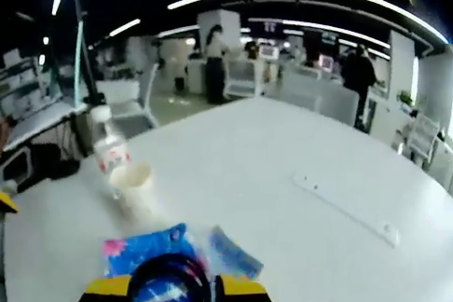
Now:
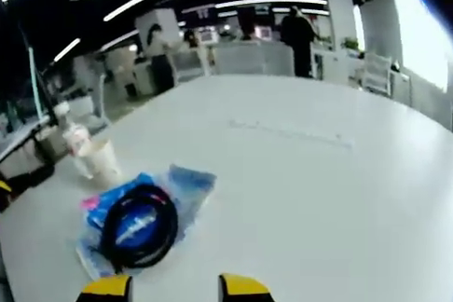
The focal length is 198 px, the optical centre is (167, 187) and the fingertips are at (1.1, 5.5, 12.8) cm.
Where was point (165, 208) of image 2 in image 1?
[198, 289]
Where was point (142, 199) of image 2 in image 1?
[173, 269]
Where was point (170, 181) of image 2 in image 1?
[210, 246]
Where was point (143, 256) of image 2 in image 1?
out of view
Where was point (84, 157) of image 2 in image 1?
[115, 187]
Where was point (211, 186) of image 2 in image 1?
[255, 274]
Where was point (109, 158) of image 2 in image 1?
[144, 198]
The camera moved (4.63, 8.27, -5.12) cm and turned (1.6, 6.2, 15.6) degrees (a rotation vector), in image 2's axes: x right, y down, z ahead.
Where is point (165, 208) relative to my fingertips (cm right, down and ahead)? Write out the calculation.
Same point in image 1: (198, 289)
Lens distortion: too large to triangulate
Estimated depth: about 24.3 cm
Right of the camera = (x - centre x) * depth / focal length = (165 - 167) * 24.3 / 198 = -0.2 cm
Down from the camera = (y - centre y) * depth / focal length = (208 - 187) * 24.3 / 198 = 2.6 cm
From the fingertips = (right, down, depth) - fingertips = (-0.2, 2.6, 24.3) - (1.1, 5.5, 12.8) = (-1.3, -2.9, 11.5) cm
Between the fingers? no
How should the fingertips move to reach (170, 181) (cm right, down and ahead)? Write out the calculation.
Same point in image 1: (210, 246)
Lens distortion: small
Without the rotation = (210, 246) rotated by (-1.6, -6.2, -15.6) degrees = (203, 240)
Disparity in y = 240 - 181 = 59 px
Pixels from centre = 240 - 187 = 53 px
Depth = (focal length * move down - pixels from centre * move ahead) / disparity = (198 * 8.27 - 53 * (-5.12)) / 59 = (1637.46 - (-271.36)) / 59 = 1908.82 / 59 = 32.4 cm
Right of the camera: about 0.3 cm
Down from the camera: about -1.1 cm
From the fingertips = (right, down, depth) - fingertips = (0.3, -1.1, 32.4) - (1.1, 5.5, 12.8) = (-0.8, -6.6, 19.6) cm
Between the fingers? no
